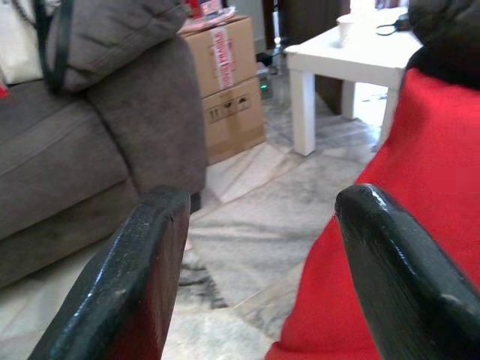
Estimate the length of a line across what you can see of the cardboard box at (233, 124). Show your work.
Physical size: about 21.6 cm
Endpoints: (228, 89), (238, 153)
Size in pixels = sqrt((238 - 228)^2 + (153 - 89)^2) = 65 px
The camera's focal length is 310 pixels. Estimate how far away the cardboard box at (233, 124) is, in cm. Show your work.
Distance from the camera = focal length * physical size / size in pixels = 310 * 21.6 / 65 = 103.0 cm
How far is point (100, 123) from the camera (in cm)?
58.8
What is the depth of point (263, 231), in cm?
77.7
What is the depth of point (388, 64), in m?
0.632
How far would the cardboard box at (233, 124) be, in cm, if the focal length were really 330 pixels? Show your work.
Distance from the camera = focal length * physical size / size in pixels = 330 * 21.6 / 65 = 109.7 cm
